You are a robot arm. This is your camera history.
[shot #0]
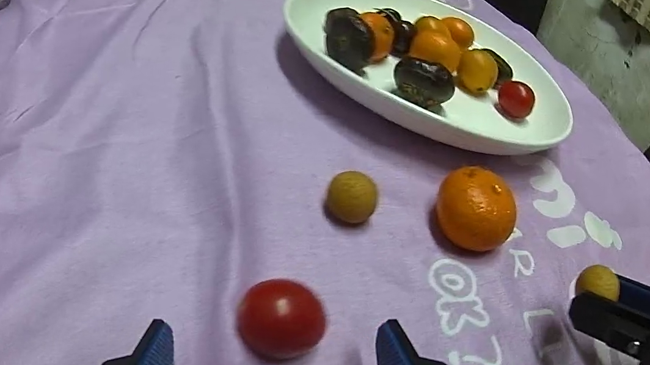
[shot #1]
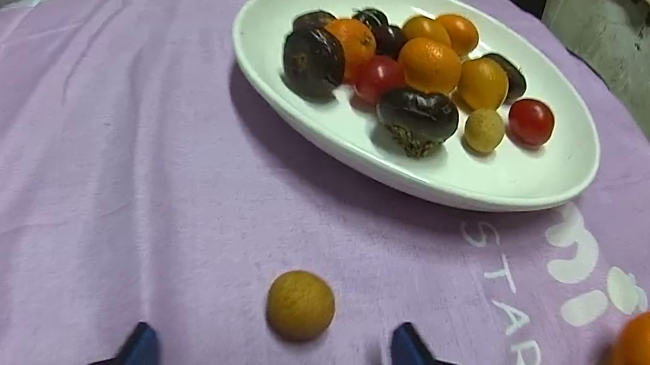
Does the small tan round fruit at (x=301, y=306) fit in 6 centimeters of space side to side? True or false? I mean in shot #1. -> True.
